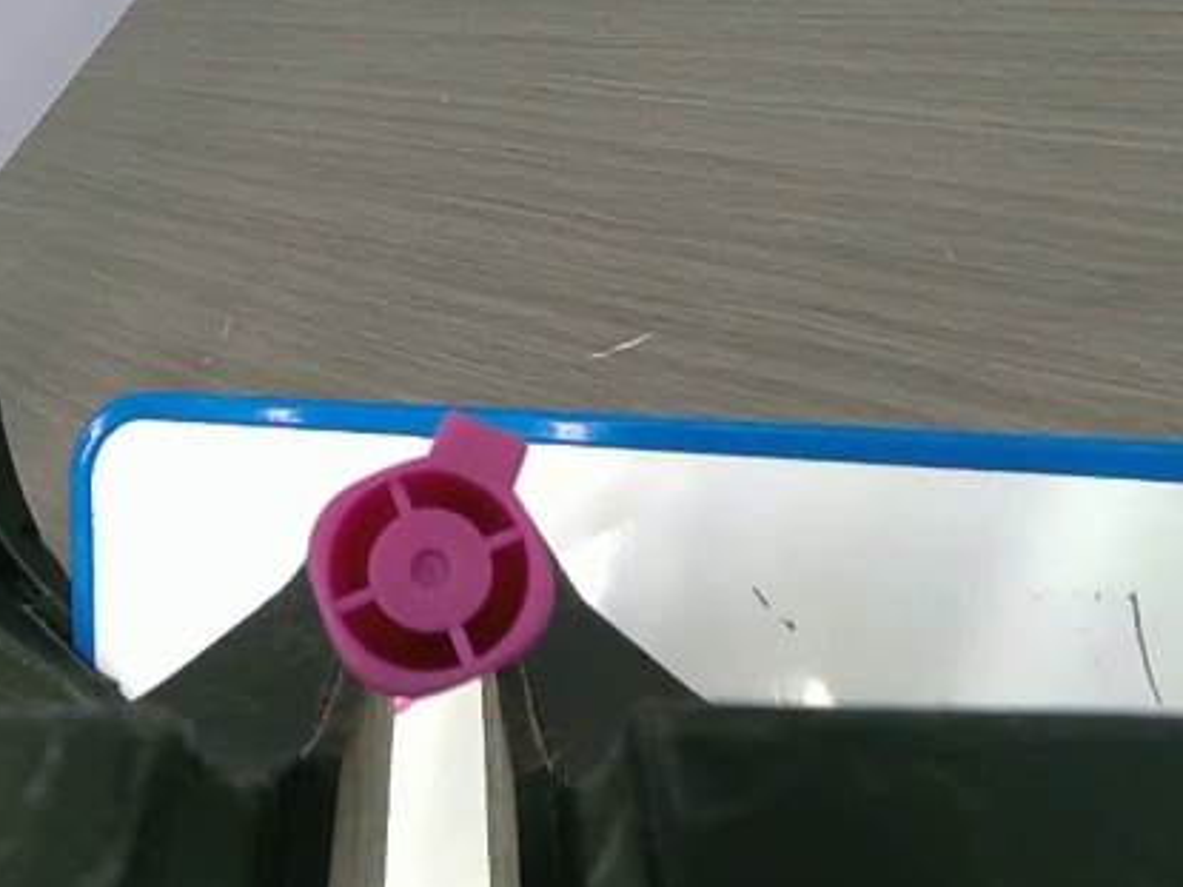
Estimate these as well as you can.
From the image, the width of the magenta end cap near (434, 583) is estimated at 17 mm.
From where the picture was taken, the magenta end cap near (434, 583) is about 85 mm away.
